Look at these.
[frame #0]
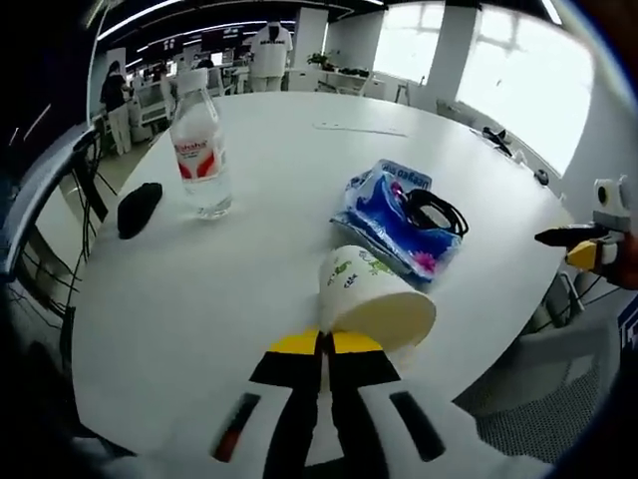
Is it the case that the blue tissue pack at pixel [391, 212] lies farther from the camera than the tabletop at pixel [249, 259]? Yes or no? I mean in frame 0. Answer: yes
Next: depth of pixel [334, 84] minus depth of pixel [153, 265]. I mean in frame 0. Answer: about 2630 mm
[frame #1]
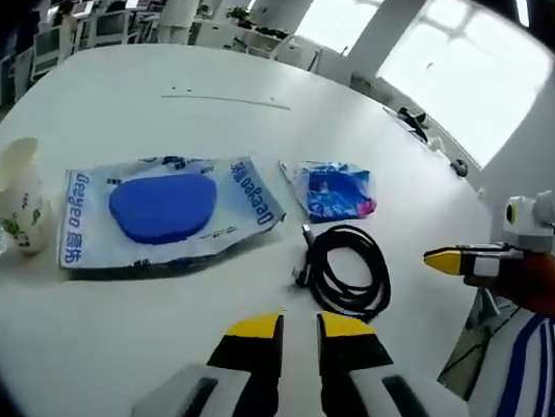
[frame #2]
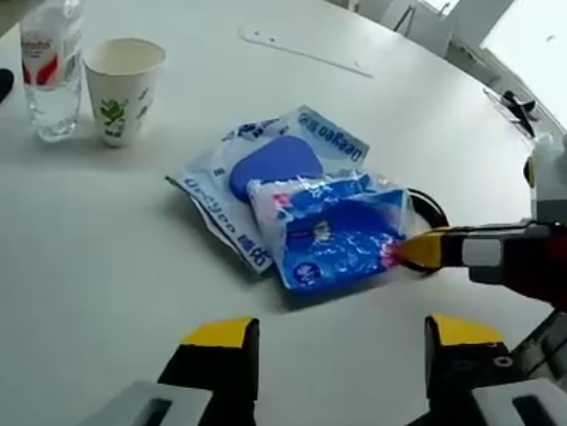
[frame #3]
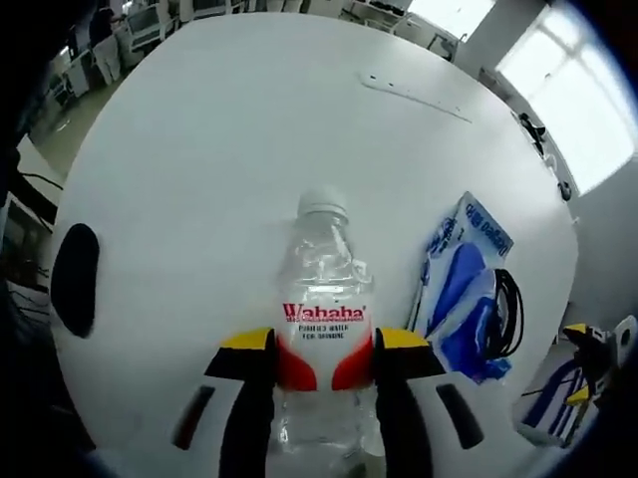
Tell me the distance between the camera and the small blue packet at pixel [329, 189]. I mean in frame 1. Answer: about 292 mm
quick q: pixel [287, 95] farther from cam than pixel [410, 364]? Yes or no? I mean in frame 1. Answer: yes
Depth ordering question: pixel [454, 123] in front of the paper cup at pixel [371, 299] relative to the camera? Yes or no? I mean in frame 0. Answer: no
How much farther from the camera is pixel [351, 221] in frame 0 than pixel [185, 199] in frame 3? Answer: 94 mm
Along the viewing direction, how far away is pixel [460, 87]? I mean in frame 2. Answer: about 914 mm
